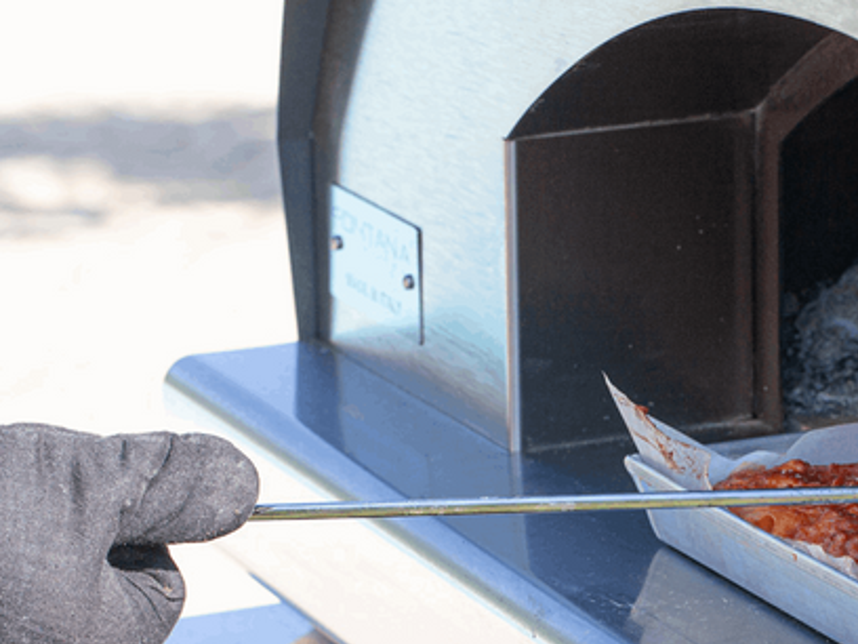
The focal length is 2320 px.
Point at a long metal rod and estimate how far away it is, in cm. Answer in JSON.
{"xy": [623, 499], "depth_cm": 100.7}
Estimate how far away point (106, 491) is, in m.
0.97
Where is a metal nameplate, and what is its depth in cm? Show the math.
Pixel: (375, 266)
Opposite edges: (337, 186), (417, 341)
Span in the image = √((417 - 337)² + (341 - 186)²) = 174 px
True span ≈ 10.7 cm
Distance = focal length × true span / span in the image = 2320 × 10.7 / 174 = 142.7 cm
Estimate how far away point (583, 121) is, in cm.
127.9
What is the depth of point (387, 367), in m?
1.44
